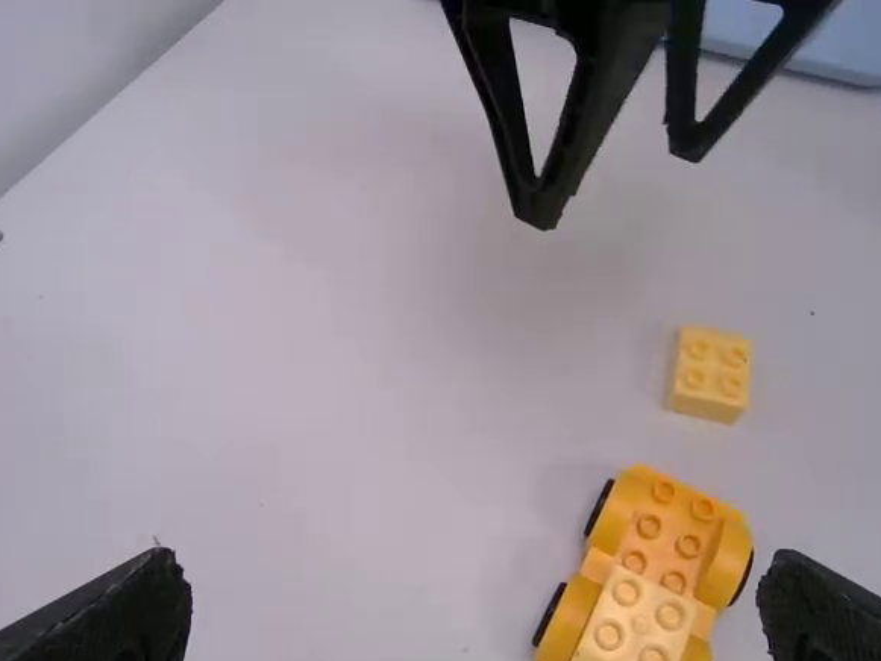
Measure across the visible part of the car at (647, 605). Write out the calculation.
True size ≈ 5.3 cm
Edge pixels: (576, 572), (712, 636)
Size in pixels = √((712 − 576)² + (636 − 572)²) = 150 px
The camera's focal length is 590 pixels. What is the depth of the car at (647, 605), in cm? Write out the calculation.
Depth = focal length × true size / size in pixels = 590 × 5.3 / 150 = 20.8 cm
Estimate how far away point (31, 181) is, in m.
0.394
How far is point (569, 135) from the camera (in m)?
0.161
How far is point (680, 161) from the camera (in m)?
0.363
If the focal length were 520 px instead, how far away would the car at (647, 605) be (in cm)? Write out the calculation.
Depth = focal length × true size / size in pixels = 520 × 5.3 / 150 = 18.4 cm
